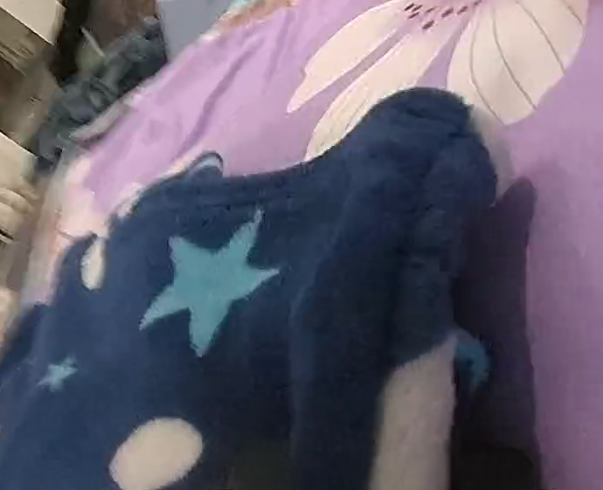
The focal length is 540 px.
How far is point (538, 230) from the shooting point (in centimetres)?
11.8

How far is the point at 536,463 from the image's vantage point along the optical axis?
8.7 cm

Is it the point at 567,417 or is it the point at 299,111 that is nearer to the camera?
the point at 567,417

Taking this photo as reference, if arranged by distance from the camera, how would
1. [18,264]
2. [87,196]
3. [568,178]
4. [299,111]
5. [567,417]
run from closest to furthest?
[567,417]
[568,178]
[299,111]
[87,196]
[18,264]

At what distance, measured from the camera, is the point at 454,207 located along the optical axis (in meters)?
0.110

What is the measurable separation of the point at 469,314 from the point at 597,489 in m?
0.054

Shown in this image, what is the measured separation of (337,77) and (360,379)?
220 millimetres

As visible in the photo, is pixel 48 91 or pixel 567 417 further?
pixel 48 91

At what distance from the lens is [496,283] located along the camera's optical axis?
119 mm

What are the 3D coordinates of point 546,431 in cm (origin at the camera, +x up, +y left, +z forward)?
(-3.5, -4.6, 9.0)

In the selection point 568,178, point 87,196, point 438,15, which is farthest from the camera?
point 87,196

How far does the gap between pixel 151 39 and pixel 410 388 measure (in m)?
1.256

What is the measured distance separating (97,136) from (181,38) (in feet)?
0.870

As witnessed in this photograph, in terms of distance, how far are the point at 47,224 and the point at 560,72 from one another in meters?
0.991

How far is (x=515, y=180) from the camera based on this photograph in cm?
13.4

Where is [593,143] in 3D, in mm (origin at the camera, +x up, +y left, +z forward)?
(26, -72, 119)

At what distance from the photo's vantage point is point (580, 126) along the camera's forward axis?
0.412ft

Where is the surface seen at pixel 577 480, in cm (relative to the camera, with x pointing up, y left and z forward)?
(-4.2, -4.7, 7.9)

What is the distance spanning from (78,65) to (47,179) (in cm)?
56.1

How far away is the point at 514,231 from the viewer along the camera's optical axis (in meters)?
0.124

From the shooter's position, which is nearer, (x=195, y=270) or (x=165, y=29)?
(x=195, y=270)

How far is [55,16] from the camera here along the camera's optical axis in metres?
1.711

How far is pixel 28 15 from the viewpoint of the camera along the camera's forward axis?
1.752 meters
